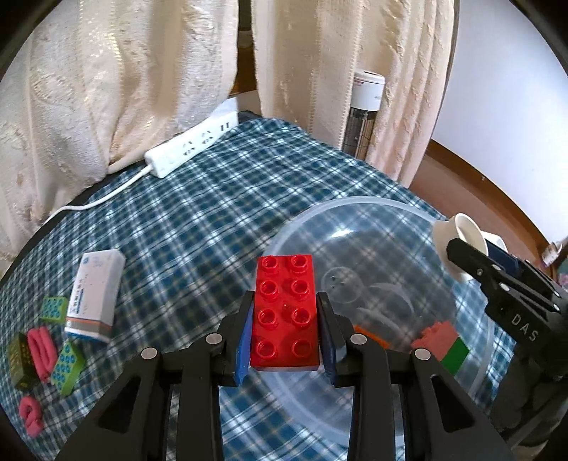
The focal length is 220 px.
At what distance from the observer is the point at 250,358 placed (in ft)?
0.286

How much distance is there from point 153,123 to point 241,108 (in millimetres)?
234

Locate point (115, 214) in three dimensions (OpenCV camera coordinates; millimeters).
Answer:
(-246, -38, 246)

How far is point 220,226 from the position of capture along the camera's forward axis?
22.8 cm

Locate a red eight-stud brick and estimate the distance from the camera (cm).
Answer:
[284, 312], 10.1 cm

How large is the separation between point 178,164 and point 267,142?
0.152m

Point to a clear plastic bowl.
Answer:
(355,202)

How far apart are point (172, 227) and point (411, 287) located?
0.265 metres

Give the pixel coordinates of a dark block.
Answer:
[20,358]

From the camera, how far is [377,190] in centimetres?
26.8

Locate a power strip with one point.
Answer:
(192, 145)

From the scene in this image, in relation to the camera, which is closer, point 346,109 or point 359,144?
point 346,109

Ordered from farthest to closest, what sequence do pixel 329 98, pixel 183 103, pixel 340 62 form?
1. pixel 329 98
2. pixel 340 62
3. pixel 183 103

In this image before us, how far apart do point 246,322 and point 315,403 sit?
0.101m

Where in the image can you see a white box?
(96, 294)

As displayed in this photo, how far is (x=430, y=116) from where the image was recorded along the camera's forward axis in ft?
2.931

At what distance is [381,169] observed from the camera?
1100 millimetres

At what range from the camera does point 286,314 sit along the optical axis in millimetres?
100

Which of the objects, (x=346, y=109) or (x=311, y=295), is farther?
(x=346, y=109)

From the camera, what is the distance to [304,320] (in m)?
0.098

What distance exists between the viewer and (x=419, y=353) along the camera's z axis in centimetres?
6.2

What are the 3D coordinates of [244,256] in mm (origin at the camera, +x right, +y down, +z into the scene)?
(-39, 15, 205)
